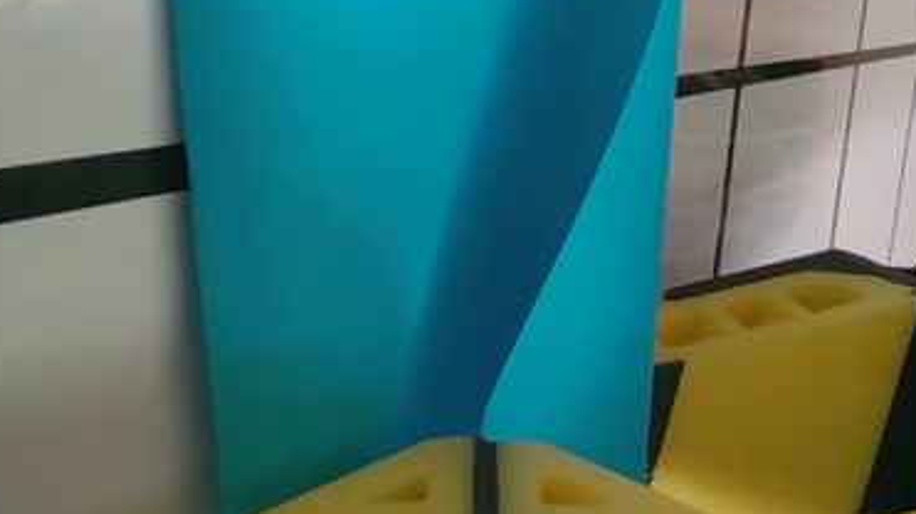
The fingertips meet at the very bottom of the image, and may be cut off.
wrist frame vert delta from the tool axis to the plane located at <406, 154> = Up: 0.03m
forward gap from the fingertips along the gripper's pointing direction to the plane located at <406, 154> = 0.01m
